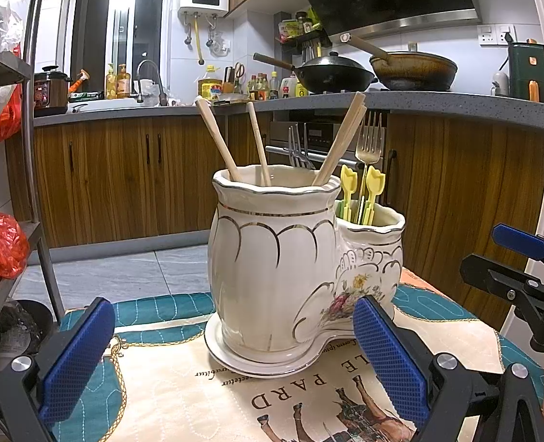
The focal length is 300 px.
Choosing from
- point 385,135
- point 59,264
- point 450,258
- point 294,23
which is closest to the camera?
point 450,258

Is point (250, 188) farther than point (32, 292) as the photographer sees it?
No

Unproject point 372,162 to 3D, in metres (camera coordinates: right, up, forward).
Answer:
(0.107, 0.061, 0.296)

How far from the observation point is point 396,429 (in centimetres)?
16.1

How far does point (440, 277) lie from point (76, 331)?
683 mm

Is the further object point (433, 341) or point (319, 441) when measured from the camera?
point (433, 341)

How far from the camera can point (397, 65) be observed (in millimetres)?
781

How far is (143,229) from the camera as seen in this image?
58.81 inches

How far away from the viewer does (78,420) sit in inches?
5.46

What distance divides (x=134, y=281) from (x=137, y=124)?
2.534ft

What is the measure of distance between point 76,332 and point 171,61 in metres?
2.16

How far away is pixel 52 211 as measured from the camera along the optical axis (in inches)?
47.75

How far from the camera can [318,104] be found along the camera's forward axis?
2.766 feet

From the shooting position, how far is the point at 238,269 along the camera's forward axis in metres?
0.18

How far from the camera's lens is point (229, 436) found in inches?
6.18

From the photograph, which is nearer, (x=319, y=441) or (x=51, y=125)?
(x=319, y=441)

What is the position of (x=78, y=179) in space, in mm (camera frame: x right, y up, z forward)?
(-949, 207, 1245)

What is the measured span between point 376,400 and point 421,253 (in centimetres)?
52.0

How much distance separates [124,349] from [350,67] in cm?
121.7

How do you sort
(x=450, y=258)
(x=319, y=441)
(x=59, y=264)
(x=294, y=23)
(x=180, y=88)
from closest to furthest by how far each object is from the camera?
(x=319, y=441), (x=450, y=258), (x=59, y=264), (x=294, y=23), (x=180, y=88)

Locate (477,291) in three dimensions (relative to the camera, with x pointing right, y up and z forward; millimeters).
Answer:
(432, -142, 497)

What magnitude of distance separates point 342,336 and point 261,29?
81.99 inches

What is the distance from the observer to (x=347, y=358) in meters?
0.24
